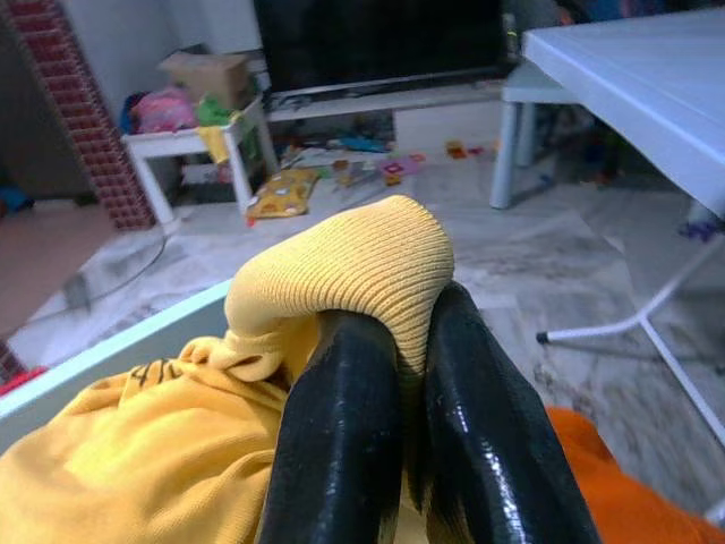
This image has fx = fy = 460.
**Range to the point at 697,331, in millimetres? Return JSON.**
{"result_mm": 1102}

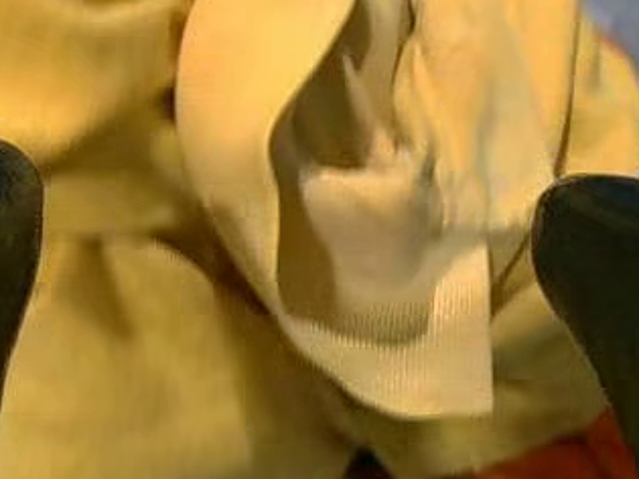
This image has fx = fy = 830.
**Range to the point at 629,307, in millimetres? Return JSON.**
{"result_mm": 89}

